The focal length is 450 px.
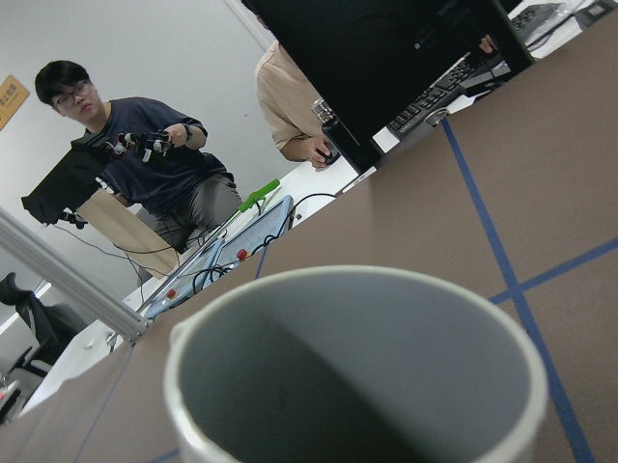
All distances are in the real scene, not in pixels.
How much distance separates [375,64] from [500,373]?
28.14 inches

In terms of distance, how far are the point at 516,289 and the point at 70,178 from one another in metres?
1.56

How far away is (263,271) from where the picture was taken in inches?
31.40

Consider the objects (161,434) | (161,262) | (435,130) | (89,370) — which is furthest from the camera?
(161,262)

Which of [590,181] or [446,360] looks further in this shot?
[590,181]

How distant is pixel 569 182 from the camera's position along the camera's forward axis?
1.403ft

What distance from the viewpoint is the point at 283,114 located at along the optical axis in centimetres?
150.7

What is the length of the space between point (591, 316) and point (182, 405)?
315mm

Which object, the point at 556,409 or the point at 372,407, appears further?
the point at 556,409

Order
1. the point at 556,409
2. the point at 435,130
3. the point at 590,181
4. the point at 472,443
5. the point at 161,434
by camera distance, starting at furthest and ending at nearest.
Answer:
1. the point at 435,130
2. the point at 161,434
3. the point at 590,181
4. the point at 556,409
5. the point at 472,443

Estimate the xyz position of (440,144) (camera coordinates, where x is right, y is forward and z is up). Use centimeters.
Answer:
(19.6, 67.1, 12.9)

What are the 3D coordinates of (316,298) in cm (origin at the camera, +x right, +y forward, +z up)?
(0.2, 14.5, -2.2)

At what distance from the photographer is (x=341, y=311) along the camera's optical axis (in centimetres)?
14.7

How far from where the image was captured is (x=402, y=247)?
0.55 metres

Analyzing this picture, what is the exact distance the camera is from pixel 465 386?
0.13 m

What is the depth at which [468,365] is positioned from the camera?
0.432ft

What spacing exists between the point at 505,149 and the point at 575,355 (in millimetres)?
307

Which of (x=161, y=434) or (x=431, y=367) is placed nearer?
(x=431, y=367)

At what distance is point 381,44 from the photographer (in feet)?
2.45

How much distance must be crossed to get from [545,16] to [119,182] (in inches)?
65.69

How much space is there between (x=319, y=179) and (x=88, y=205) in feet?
2.94

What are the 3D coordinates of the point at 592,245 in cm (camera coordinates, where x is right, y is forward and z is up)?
(22.8, 36.0, -1.3)

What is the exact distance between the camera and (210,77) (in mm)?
2612
